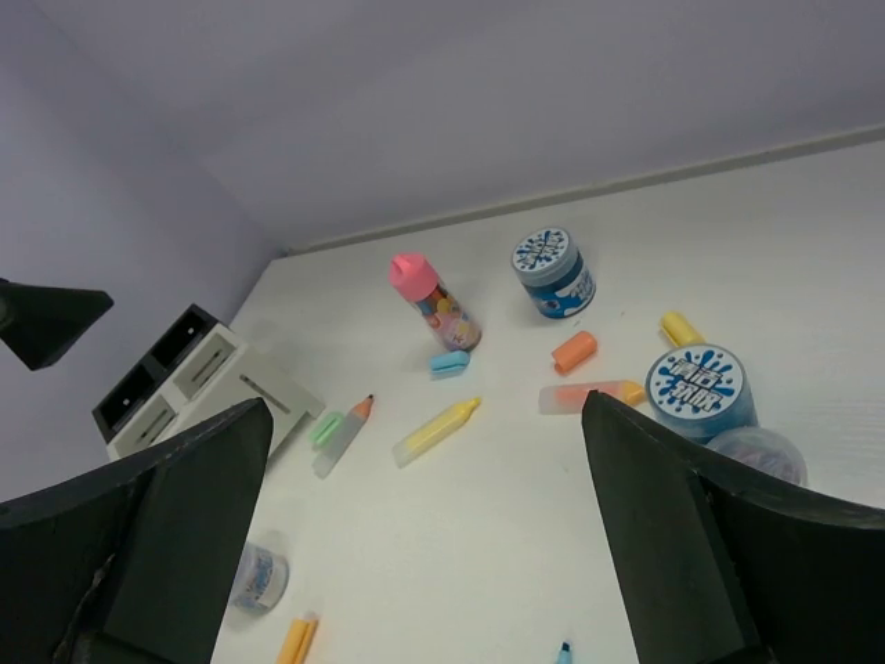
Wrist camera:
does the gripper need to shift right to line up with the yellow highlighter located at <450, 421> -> yes
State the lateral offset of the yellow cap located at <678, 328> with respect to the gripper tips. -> right by 0.200 meters
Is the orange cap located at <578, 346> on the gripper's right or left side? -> right
